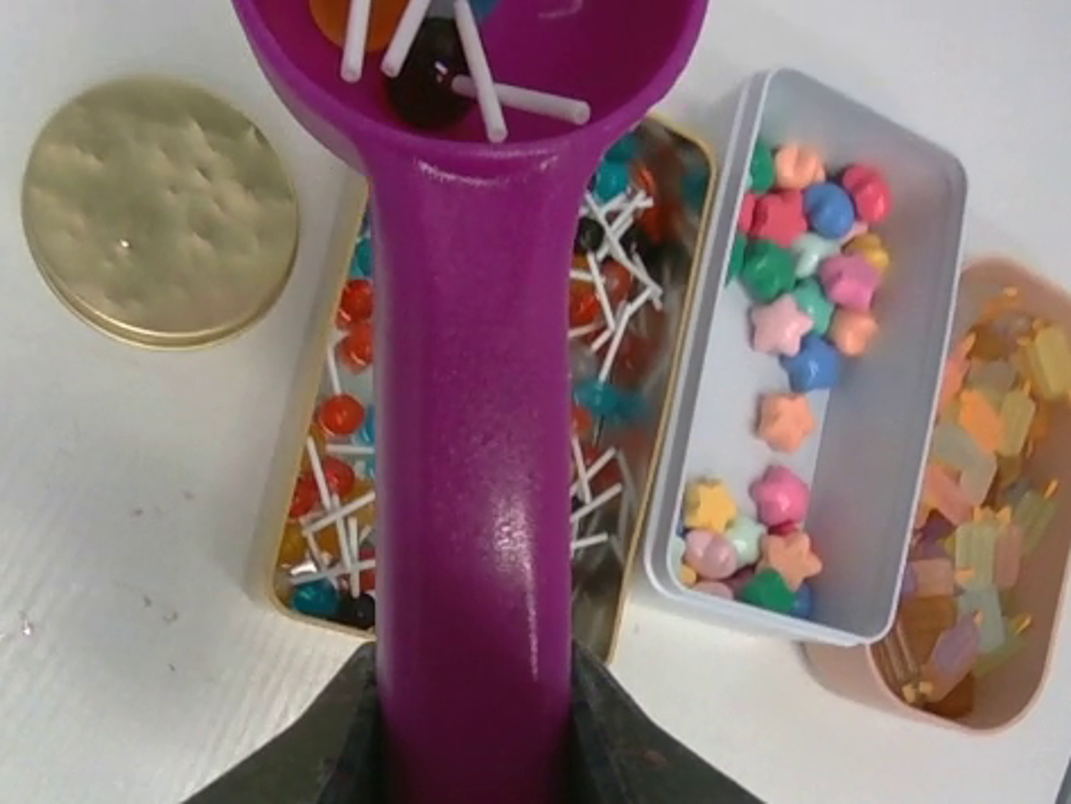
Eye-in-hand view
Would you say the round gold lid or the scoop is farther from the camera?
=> The round gold lid
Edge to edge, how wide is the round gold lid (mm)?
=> 82 millimetres
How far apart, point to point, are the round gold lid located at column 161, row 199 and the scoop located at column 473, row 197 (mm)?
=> 227 millimetres
